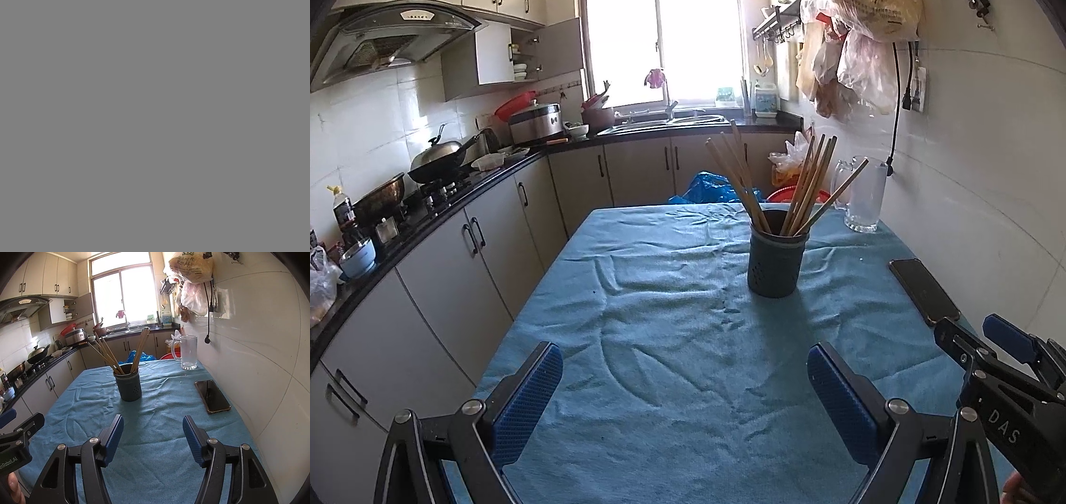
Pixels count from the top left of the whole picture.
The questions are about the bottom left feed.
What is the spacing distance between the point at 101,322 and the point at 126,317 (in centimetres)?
43.5

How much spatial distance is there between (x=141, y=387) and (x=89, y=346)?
4.693 ft

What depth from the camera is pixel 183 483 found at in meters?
0.162

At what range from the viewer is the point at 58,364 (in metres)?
1.026

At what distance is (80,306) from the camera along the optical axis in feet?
4.917

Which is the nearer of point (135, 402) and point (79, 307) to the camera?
point (135, 402)

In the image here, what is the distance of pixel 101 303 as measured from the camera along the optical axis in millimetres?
1640

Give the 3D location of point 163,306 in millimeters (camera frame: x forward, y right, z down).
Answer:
(1537, 171, -1228)

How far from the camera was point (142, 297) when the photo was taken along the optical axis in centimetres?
162.3

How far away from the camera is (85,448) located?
0.205ft

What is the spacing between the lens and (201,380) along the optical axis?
445mm

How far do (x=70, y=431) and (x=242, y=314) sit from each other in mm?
744

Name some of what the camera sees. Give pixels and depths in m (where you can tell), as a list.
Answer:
- blue-clothed table (164,407): 0.351 m
- dark perforated utensil holder (129,386): 0.357 m
- black phone (212,396): 0.349 m
- glass mug (188,353)

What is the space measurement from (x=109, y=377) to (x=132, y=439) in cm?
37.1

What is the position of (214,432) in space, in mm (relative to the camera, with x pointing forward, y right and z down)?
(249, 152, 114)

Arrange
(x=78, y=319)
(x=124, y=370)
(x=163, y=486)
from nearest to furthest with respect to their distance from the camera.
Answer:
(x=163, y=486), (x=124, y=370), (x=78, y=319)

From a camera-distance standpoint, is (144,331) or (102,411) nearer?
(144,331)

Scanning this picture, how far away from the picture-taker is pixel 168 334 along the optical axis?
1.416m
